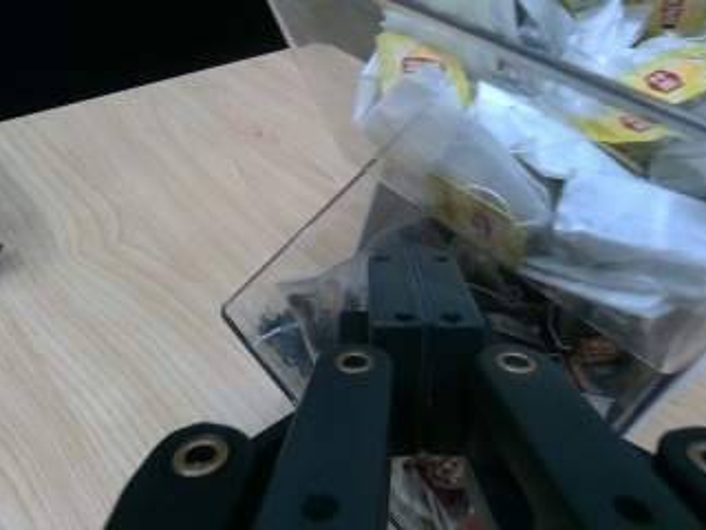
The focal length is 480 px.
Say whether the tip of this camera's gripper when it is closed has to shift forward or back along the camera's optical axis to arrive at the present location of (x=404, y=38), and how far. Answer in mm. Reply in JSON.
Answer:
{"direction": "forward", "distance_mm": 21}

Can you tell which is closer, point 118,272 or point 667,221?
point 667,221

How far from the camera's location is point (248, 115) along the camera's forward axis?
0.45m

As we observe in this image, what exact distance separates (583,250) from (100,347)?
9.73 inches

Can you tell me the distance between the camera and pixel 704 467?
2.11 inches

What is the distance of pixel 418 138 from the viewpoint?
12.1 cm

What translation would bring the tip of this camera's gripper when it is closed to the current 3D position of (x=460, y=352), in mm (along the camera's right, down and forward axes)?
(8, 8, -32)

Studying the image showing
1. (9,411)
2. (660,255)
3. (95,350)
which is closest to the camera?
(660,255)

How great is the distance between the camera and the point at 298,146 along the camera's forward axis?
42.1cm

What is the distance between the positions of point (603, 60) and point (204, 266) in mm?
244

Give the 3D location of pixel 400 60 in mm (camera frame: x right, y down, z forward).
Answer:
(13, -57, 134)

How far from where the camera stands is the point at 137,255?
0.31m

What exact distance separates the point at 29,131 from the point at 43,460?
30.1cm

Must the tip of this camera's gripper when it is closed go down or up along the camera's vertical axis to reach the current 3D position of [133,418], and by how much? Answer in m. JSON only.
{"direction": "down", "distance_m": 0.068}

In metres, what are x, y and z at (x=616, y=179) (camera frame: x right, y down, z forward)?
(0.058, -0.019, 0.105)

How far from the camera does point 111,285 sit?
0.29 metres

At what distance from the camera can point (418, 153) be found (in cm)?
12.6

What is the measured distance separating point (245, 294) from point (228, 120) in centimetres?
30.0

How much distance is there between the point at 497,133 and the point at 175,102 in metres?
0.42

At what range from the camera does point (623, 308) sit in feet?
0.35

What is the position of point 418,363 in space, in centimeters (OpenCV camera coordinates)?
(1.1, 1.7, 8.1)

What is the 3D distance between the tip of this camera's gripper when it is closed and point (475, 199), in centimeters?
3.3

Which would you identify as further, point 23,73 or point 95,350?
point 23,73

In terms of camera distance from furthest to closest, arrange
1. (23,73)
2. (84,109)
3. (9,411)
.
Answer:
(23,73) > (84,109) > (9,411)

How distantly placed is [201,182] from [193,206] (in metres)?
0.03

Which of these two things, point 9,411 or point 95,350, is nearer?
point 9,411

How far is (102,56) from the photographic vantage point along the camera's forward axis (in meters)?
0.65
